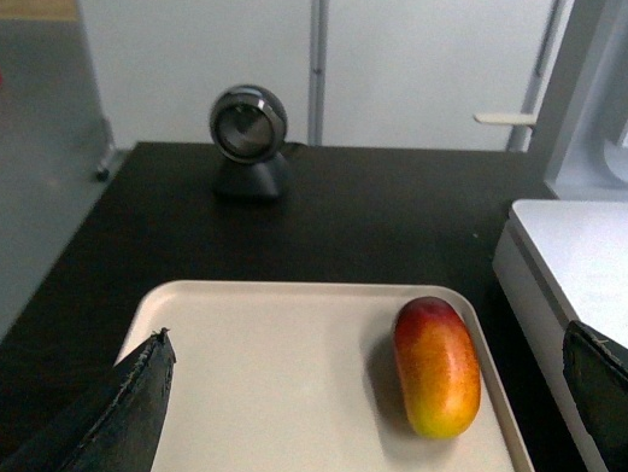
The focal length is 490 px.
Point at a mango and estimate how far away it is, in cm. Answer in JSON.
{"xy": [438, 366], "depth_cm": 33.2}
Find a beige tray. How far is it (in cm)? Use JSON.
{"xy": [285, 417], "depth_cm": 35.6}
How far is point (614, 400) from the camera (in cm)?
8.3
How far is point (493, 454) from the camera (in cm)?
33.5
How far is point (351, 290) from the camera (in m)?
0.458
